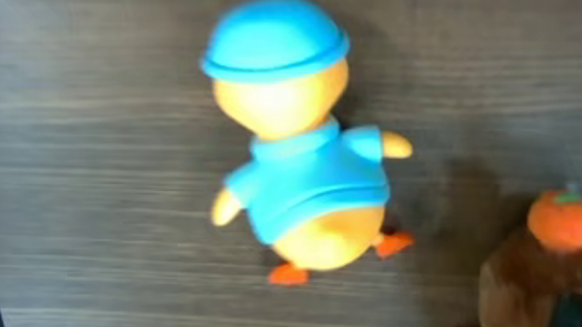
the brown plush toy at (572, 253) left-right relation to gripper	Right
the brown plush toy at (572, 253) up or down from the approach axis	Down
